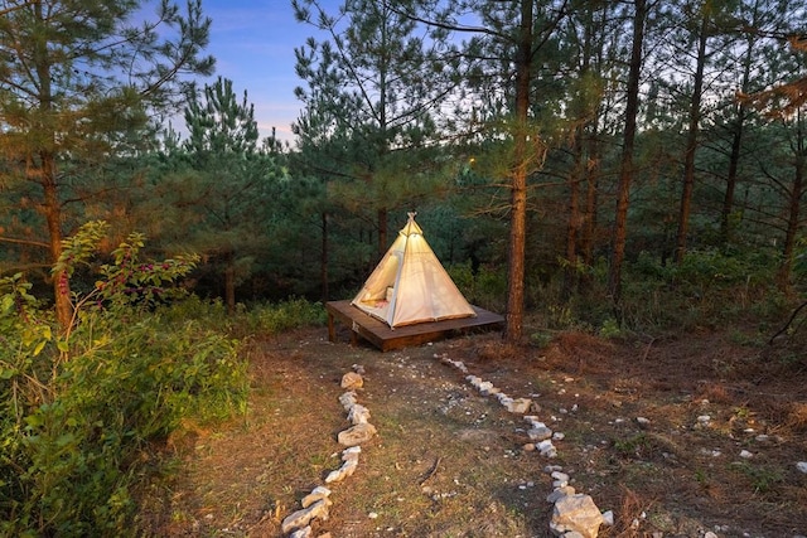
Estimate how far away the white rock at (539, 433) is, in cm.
325.4
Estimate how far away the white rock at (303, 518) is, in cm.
240.8
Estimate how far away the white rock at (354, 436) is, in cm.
334.6
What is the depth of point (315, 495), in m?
2.588
